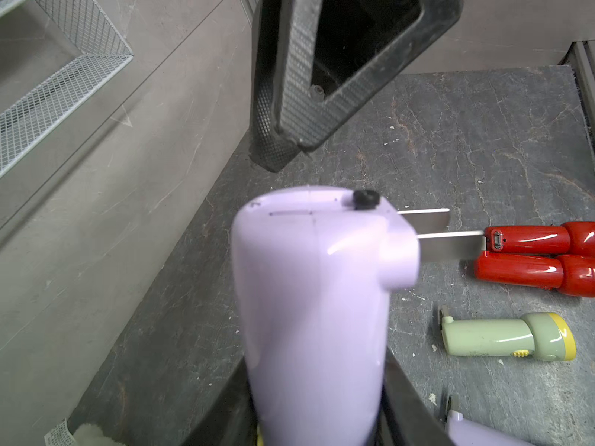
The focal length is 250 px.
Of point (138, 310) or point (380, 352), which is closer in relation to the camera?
point (380, 352)

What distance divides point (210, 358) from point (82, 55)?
455 mm

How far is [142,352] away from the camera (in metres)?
0.459

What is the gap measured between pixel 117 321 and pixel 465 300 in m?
0.584

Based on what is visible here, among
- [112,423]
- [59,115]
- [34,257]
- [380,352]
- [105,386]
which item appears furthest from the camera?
[105,386]

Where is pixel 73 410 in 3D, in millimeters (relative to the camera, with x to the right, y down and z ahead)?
(-363, 286, 454)

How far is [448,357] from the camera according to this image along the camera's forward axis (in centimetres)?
30.2

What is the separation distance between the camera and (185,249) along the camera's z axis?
543mm

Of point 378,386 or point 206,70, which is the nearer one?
point 378,386

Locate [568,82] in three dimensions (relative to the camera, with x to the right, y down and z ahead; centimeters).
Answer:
(52.1, -25.3, 42.6)

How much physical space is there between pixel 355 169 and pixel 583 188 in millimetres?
352

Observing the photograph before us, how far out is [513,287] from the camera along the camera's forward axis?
310mm

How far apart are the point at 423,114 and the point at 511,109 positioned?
159 millimetres

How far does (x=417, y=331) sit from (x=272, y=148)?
334mm

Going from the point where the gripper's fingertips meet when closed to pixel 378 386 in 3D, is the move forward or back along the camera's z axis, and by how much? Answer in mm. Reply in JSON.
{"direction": "back", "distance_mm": 31}

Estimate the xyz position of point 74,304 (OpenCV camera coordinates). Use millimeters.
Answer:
(-353, 121, 436)

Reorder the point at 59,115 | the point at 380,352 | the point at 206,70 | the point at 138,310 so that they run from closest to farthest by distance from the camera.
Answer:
the point at 380,352, the point at 59,115, the point at 138,310, the point at 206,70

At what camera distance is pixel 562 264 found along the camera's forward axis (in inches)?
10.78

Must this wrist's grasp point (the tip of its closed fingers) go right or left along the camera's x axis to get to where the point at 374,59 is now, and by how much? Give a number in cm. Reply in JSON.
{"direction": "right", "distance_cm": 2.0}

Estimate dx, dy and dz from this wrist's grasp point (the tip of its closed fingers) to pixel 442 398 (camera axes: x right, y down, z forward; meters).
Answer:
(0.162, 0.146, 0.189)

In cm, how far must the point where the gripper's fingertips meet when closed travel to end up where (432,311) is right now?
30.2

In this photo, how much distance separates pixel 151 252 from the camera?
20.79 inches

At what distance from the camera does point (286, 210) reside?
61mm

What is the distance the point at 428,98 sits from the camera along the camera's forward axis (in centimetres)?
52.6

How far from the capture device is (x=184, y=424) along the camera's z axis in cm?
37.7

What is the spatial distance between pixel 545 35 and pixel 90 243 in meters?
0.963

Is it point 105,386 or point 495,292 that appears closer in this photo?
point 495,292
